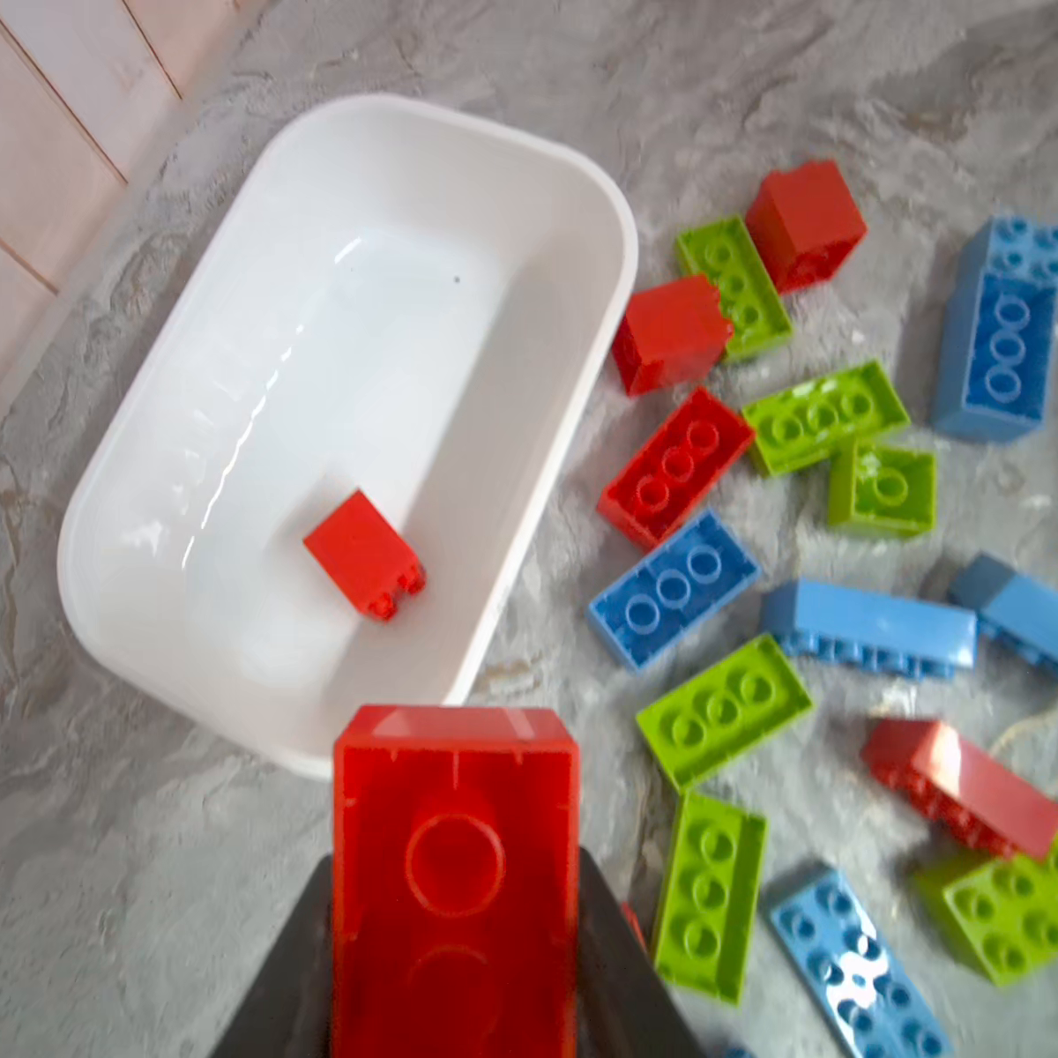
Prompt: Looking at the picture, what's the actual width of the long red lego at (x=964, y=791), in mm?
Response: About 28 mm across.

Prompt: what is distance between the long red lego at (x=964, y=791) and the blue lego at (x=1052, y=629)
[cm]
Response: Close to 6.5 cm.

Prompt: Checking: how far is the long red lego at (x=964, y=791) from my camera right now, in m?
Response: About 0.205 m.

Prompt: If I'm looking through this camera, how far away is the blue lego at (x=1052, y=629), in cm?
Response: It's roughly 21.4 cm from the lens.

